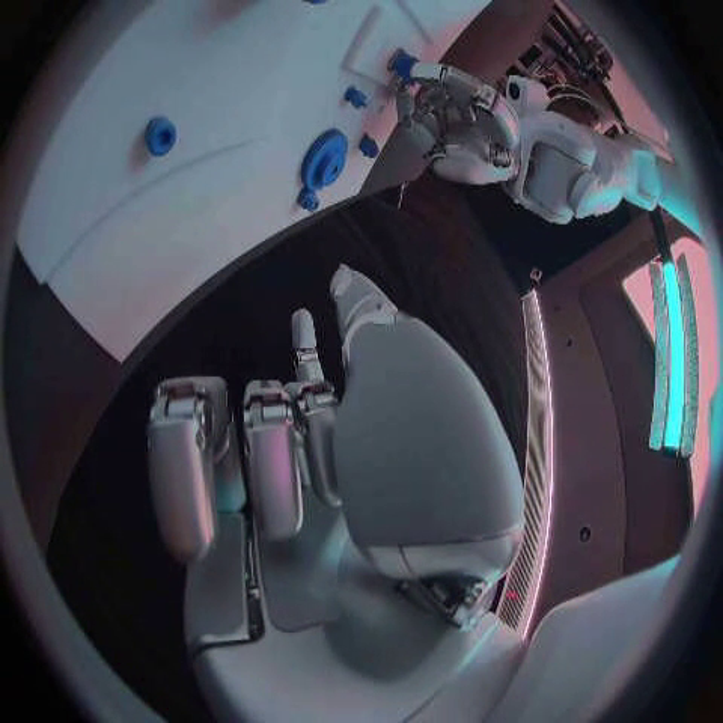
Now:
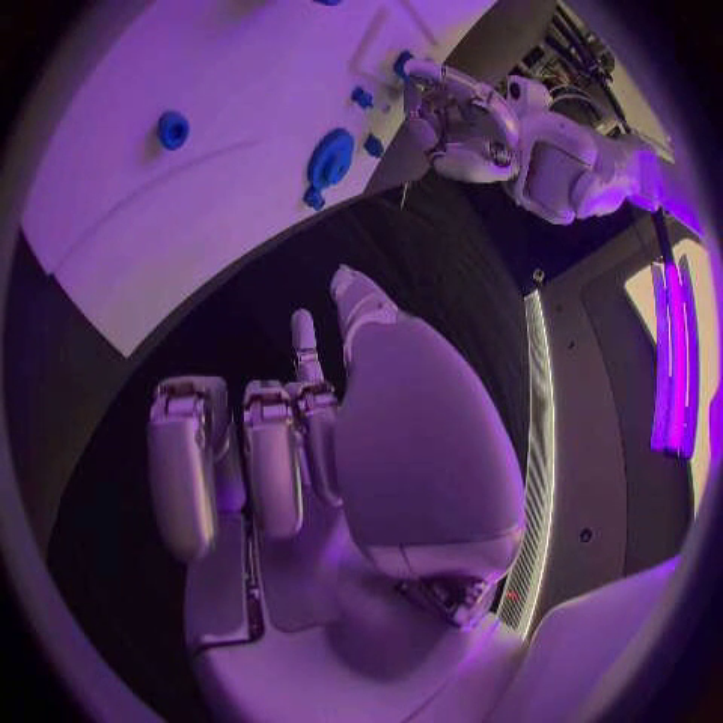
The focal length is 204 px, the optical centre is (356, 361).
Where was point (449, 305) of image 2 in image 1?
[446, 305]
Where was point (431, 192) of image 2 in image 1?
[428, 193]
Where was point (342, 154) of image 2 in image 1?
[336, 155]
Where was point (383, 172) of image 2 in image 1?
[378, 173]
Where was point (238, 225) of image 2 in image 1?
[232, 227]
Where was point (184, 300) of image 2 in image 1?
[179, 302]
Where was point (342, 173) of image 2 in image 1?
[336, 174]
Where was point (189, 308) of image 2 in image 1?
[183, 310]
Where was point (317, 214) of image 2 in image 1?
[312, 215]
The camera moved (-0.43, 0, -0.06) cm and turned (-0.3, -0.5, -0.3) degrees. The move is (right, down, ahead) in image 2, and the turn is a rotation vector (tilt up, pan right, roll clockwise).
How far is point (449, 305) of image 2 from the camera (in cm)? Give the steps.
Match in image 1: (446, 305)
Lens distortion: too large to triangulate
Depth: about 104.8 cm
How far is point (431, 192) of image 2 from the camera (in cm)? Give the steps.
Match in image 1: (428, 193)
Lens distortion: too large to triangulate
Depth: about 138.0 cm
